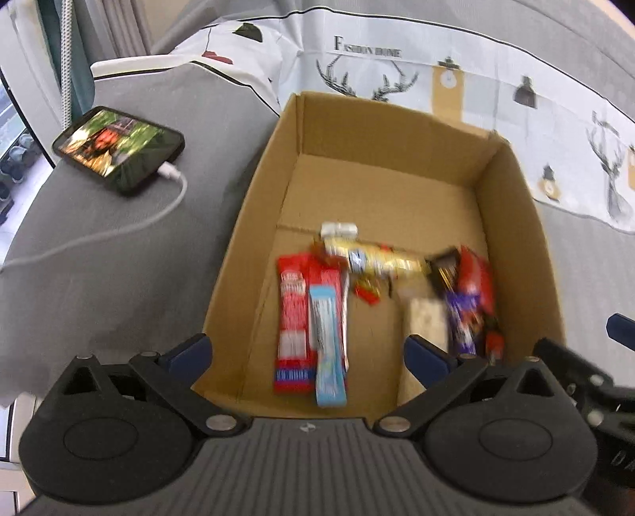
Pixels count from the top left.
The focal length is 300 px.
<question>Compared with pixel (436, 282), is pixel (384, 137) farther from the camera?</question>
<answer>yes</answer>
<question>Can you tell how far pixel (203, 242) is from the camera? Report lengths in metres.</question>
<answer>0.242</answer>
<question>Need to know the nearer one: pixel (136, 179) or pixel (260, 290).</question>
<answer>pixel (136, 179)</answer>
